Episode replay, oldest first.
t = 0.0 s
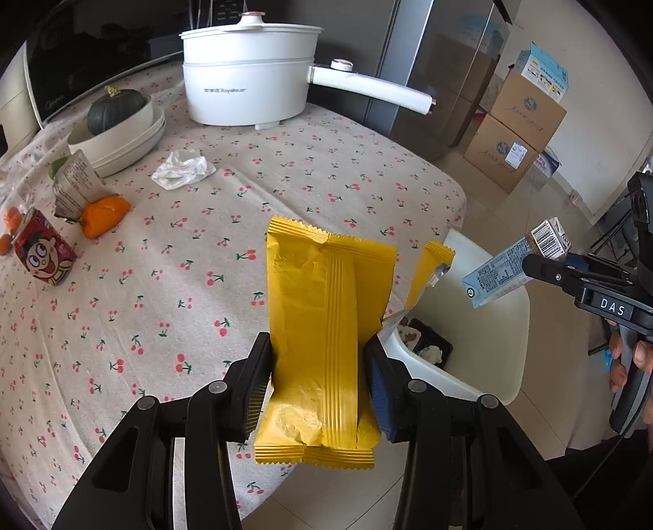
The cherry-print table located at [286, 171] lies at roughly 28.3 centimeters from the camera.
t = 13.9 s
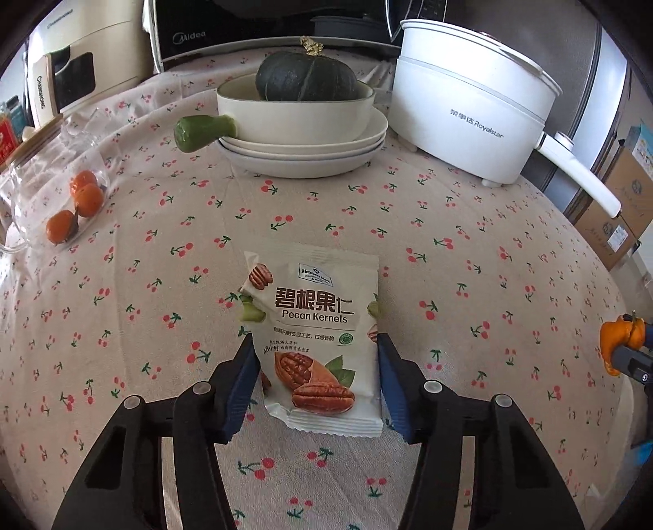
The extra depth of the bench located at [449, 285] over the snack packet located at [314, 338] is 4.3 centimeters.
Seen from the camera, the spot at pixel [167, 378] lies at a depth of 11.1 centimeters.
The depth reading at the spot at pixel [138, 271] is 14.8 centimeters.
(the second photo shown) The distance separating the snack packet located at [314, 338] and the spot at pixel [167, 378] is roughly 8.6 centimeters.
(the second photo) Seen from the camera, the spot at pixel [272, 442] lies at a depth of 10.0 centimeters.
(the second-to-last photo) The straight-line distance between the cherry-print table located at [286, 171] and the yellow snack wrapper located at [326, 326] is 24.1 centimeters.
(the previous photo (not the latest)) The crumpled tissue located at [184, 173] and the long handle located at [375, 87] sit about 31.1 centimeters from each other.
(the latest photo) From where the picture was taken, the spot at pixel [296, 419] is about 9.7 centimeters away.
